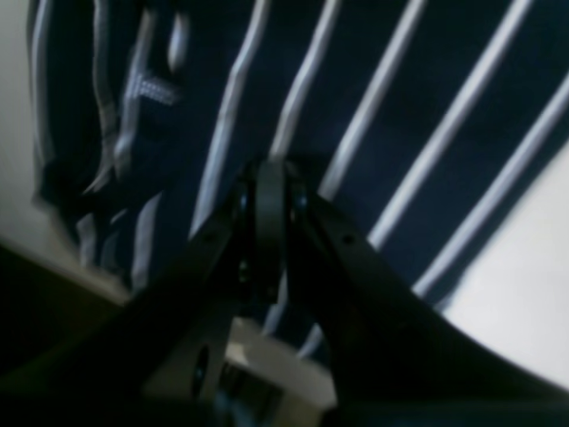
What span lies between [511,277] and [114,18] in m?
0.250

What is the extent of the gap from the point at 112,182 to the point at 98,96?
0.050 m

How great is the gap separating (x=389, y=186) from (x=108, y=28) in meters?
0.174

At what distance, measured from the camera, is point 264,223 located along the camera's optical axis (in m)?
0.091

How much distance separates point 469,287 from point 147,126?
0.646 ft

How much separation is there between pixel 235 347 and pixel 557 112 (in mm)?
218

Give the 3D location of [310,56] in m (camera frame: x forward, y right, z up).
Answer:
(0.156, 0.012, 0.076)

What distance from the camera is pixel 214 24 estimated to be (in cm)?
16.1

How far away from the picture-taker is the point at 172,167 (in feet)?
0.619

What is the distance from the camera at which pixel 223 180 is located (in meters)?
0.184

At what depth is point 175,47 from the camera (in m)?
0.168

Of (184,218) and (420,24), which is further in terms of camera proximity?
(184,218)

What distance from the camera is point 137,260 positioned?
0.707 ft

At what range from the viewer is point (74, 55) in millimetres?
185

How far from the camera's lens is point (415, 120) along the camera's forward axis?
0.155 metres

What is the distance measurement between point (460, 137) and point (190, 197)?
0.146 metres

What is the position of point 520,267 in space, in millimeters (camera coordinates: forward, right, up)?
(165, 118, -27)

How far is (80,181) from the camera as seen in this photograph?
0.205 metres

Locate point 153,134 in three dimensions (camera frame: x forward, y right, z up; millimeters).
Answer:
(183, -75, 45)
